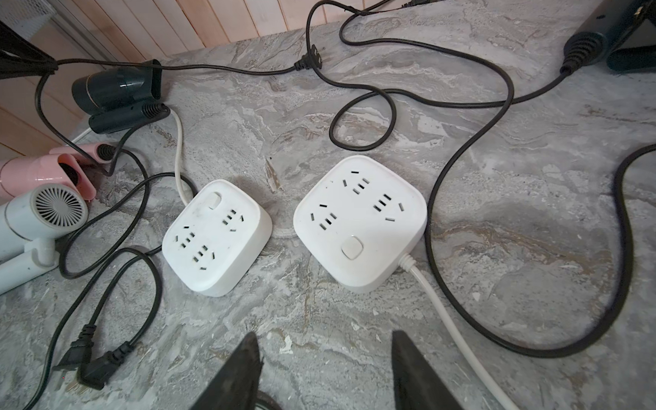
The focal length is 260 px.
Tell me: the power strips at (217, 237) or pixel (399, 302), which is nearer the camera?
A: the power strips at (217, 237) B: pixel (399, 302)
B

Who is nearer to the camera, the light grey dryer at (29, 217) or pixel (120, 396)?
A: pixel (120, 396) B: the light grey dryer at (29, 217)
A

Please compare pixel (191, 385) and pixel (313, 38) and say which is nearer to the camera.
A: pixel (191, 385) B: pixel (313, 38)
A

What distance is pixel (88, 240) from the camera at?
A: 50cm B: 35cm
B

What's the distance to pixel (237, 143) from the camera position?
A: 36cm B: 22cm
A

